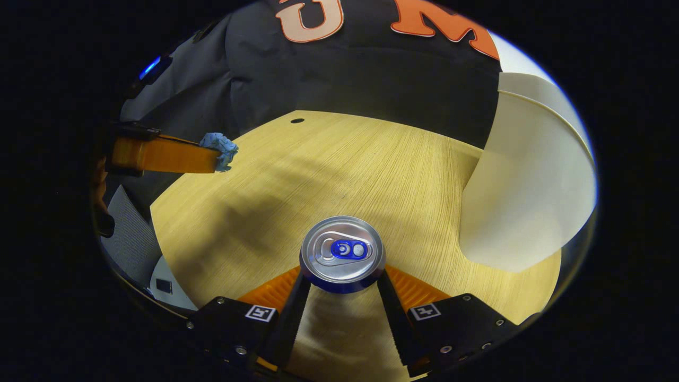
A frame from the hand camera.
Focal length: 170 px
Estimate how far from the lens the blue pop can located at (342, 252) is.

0.110 metres

Kindly provide the distance between pixel (289, 268) and the blue pop can located at (342, 252).

0.116 metres

Relative to the camera, is pixel (289, 268) farther off than pixel (251, 194)?

no

please estimate depth for pixel (364, 92)

0.478 metres

Please report the distance between the lens and pixel (292, 222).

0.237 metres

What's the camera's distance to pixel (458, 125)?

0.395 metres

